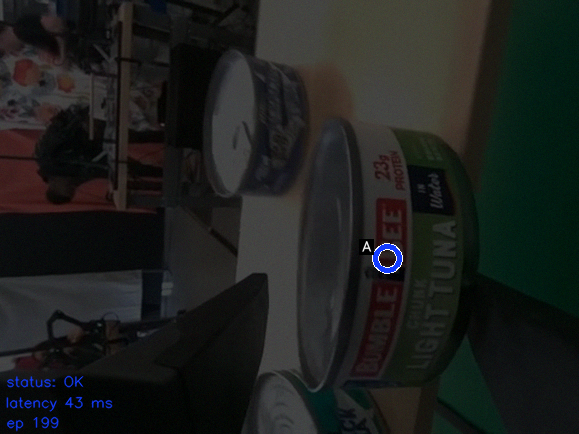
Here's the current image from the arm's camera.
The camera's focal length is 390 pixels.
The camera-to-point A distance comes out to 0.091 meters.
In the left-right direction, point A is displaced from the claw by 0.003 meters right.
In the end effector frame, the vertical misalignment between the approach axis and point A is 0.016 meters up.
